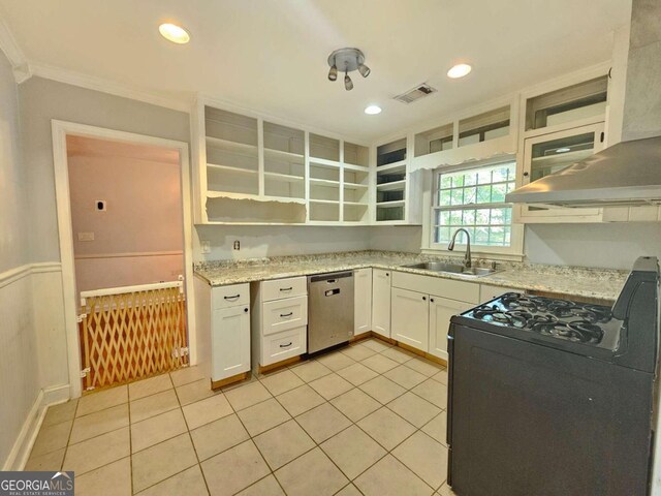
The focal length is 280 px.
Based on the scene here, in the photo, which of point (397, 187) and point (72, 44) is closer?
point (72, 44)

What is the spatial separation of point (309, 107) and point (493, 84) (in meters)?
1.54

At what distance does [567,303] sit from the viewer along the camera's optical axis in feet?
4.96

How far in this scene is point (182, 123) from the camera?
2514 millimetres

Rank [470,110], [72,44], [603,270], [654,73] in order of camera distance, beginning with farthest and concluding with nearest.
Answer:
[470,110], [603,270], [72,44], [654,73]

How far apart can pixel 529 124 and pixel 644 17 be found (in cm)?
111

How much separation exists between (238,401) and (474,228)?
276cm

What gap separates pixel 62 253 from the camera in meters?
2.06

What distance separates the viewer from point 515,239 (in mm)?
2531

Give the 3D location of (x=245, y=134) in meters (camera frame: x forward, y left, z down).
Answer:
(2.85, 0.88, -1.17)

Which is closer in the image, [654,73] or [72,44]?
[654,73]

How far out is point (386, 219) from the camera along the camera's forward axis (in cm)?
356

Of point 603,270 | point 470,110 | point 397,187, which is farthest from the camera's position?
point 397,187

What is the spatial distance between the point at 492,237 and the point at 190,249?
2.97 meters

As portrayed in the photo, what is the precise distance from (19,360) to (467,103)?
12.5 feet

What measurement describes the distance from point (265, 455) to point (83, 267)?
4.39 m

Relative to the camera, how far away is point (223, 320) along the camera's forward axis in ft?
7.18

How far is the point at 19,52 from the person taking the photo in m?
1.74

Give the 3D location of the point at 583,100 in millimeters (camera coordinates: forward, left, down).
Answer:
(2129, -1951, -1137)

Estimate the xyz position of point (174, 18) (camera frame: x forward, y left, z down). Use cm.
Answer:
(145, 82, -121)

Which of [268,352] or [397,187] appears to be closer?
[268,352]

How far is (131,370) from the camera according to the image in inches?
96.7

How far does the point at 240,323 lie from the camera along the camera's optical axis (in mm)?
2279
